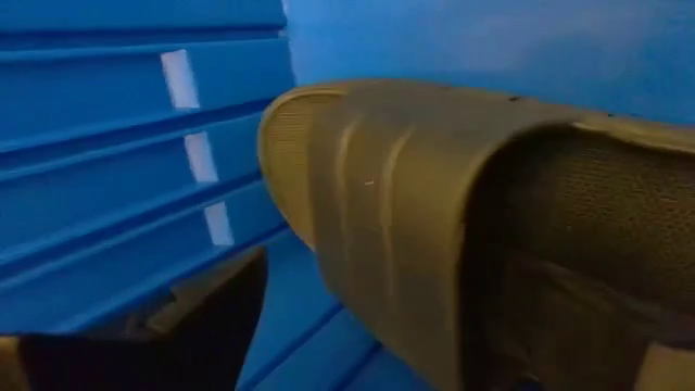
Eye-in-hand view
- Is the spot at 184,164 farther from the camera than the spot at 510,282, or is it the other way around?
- The spot at 184,164.
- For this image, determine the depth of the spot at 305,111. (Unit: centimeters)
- 13.0 cm.
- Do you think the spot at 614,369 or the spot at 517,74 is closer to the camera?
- The spot at 614,369.
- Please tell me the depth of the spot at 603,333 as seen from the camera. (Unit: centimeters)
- 6.6 cm.
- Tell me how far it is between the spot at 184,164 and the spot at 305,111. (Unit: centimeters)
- 5.1 cm.
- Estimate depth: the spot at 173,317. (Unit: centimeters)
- 6.2 cm.
